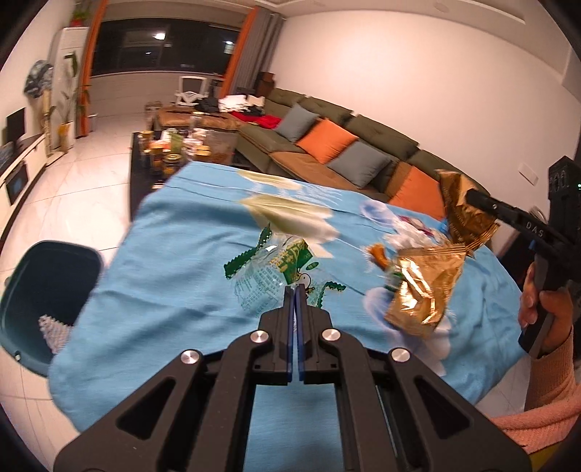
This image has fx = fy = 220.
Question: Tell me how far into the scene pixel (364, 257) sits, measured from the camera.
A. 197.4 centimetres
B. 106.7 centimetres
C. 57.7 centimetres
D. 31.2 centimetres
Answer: D

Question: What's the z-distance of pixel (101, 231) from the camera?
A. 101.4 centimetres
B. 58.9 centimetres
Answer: A

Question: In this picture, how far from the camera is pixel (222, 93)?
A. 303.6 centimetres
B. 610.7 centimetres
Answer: A

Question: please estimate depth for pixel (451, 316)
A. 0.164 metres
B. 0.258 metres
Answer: B

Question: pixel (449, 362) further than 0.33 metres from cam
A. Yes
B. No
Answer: B

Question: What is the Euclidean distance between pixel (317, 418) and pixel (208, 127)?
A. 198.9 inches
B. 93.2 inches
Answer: B

